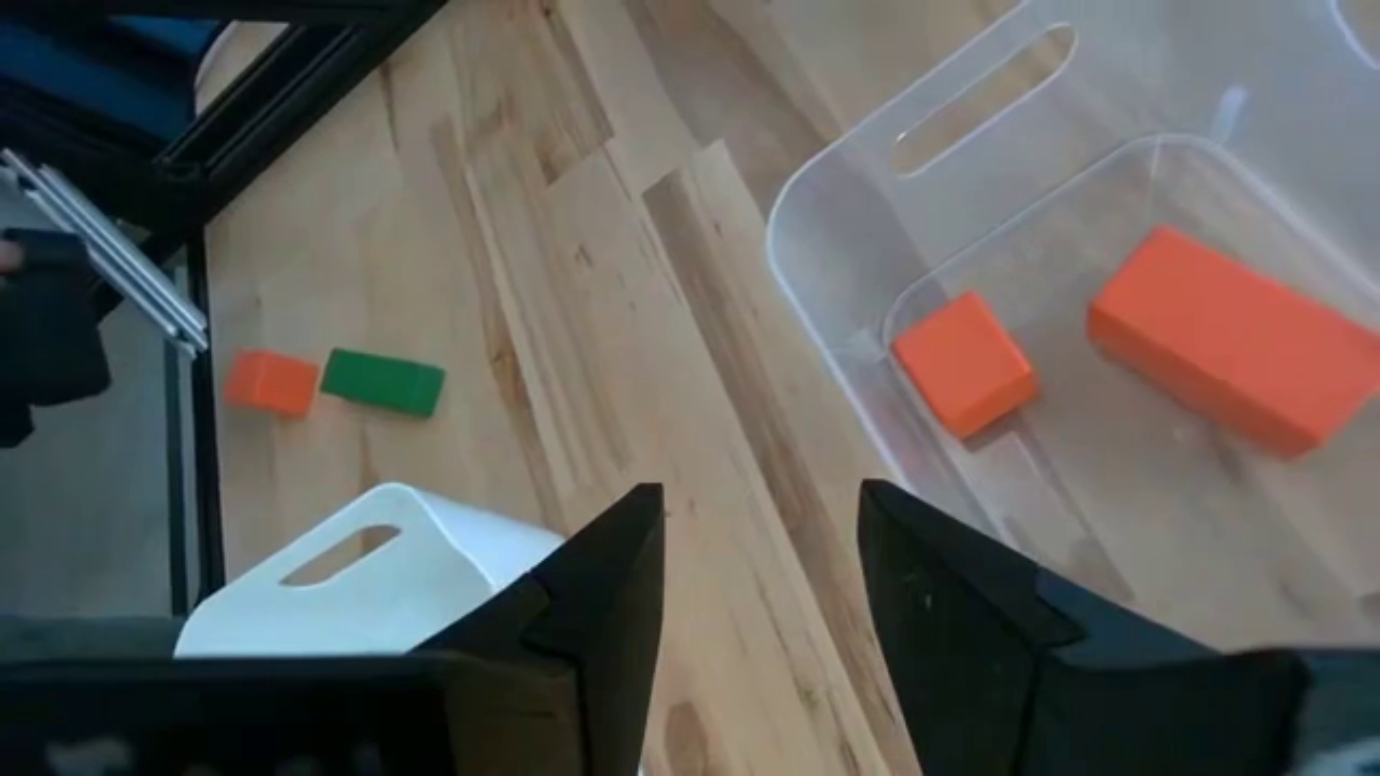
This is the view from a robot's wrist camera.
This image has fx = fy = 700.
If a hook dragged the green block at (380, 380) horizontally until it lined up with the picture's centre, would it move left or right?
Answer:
Right.
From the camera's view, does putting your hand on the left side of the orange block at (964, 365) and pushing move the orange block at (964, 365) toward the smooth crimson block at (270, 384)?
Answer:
No.
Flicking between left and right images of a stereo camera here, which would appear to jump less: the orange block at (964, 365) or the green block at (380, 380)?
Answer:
The green block.
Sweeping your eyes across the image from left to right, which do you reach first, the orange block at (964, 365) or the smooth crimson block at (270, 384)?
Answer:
The smooth crimson block.
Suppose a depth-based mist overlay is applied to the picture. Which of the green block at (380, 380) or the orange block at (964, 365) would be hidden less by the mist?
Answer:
The orange block.
